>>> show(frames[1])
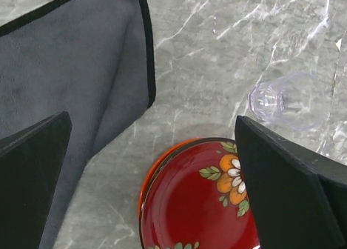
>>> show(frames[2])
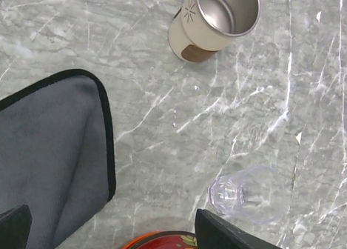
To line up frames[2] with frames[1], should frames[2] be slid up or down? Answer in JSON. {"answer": "up"}
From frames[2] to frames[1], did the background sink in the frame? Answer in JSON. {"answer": "no"}
